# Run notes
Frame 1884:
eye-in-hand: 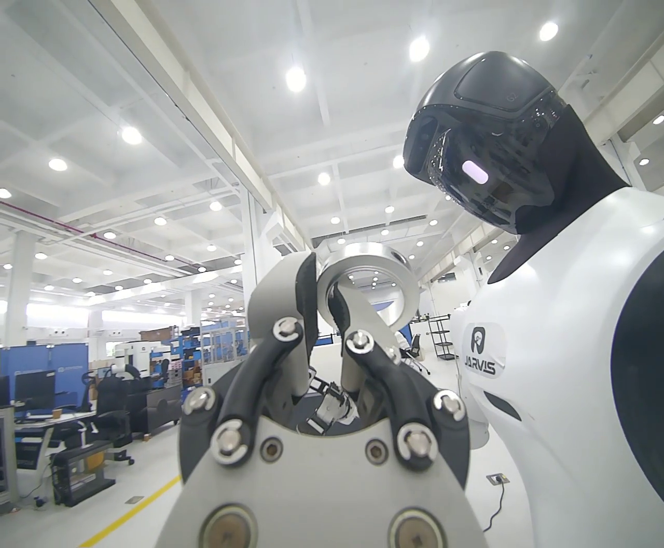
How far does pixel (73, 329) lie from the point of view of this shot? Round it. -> Roughly 5.7 m.
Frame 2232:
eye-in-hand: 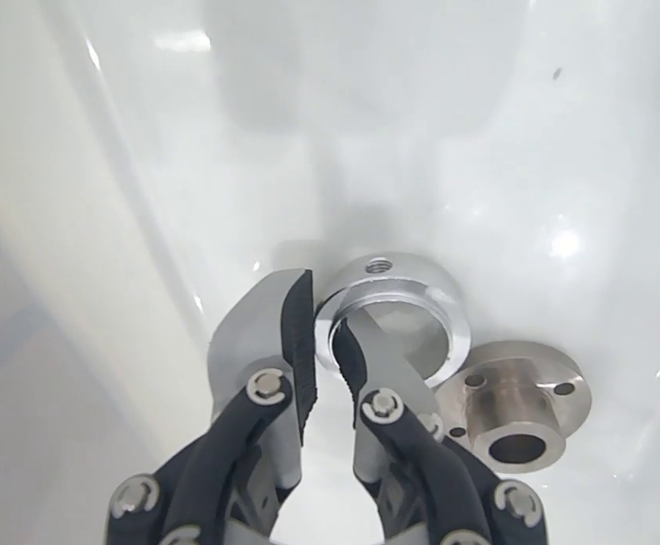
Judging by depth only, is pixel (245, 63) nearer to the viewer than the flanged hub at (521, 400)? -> Yes.
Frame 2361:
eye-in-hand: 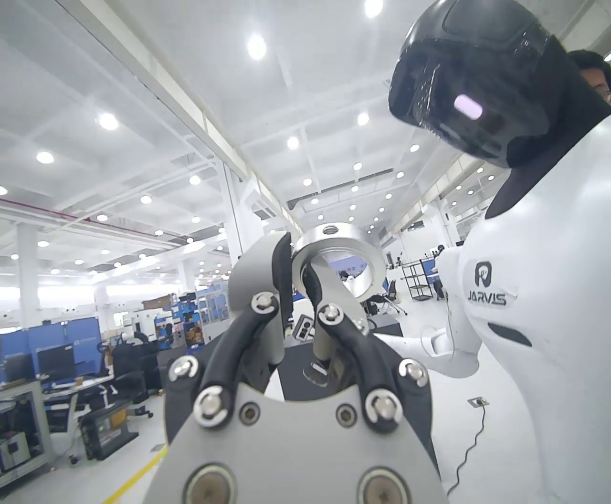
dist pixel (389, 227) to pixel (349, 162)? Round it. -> My estimate is 2.8 m.
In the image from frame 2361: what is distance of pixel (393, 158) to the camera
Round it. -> Pixel (393, 158) sits about 6.5 m away.
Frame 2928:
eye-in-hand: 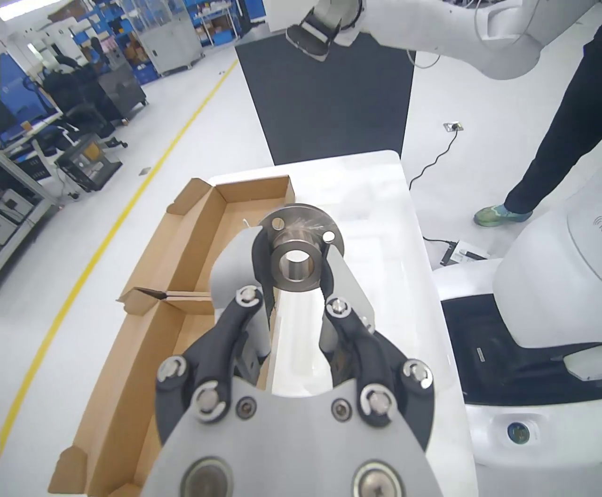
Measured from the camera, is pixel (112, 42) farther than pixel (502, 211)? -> Yes.
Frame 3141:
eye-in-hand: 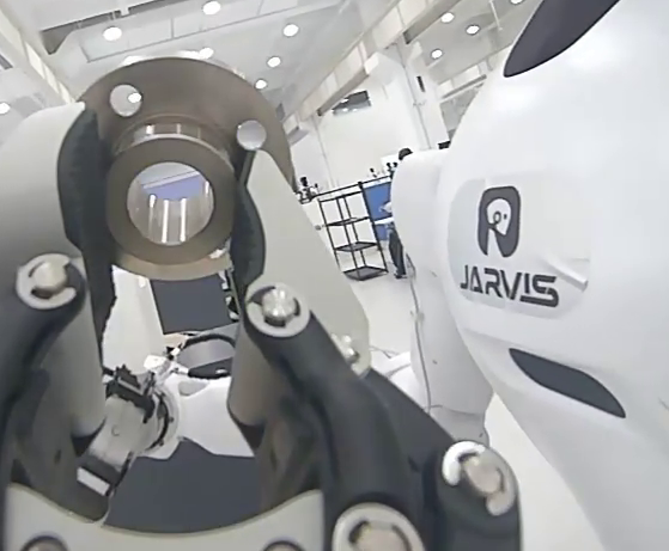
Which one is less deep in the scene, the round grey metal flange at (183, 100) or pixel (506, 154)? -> Closer: the round grey metal flange at (183, 100)
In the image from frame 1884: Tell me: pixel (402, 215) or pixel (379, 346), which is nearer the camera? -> Going with pixel (379, 346).
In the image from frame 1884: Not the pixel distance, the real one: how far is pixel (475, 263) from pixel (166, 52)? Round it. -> Roughly 8.1 m.
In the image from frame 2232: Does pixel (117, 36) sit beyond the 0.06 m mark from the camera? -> Yes.
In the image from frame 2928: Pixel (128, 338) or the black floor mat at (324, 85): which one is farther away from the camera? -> I think the black floor mat at (324, 85).
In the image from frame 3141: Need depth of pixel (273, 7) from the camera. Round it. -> That's 7.3 m.
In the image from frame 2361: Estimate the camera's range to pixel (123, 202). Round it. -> Approximately 5.3 m.
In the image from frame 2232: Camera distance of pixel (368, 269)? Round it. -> Roughly 0.1 m from the viewpoint.
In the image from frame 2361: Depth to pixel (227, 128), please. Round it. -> It's 4.2 m away.
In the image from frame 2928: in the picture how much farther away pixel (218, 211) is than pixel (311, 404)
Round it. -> Around 0.5 m deeper.
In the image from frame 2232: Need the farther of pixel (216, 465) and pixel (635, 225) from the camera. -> Pixel (635, 225) lies farther out.
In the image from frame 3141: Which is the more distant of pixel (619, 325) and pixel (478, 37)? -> That would be pixel (478, 37).
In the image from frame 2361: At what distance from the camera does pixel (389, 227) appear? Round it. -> Estimated at 7.8 m.
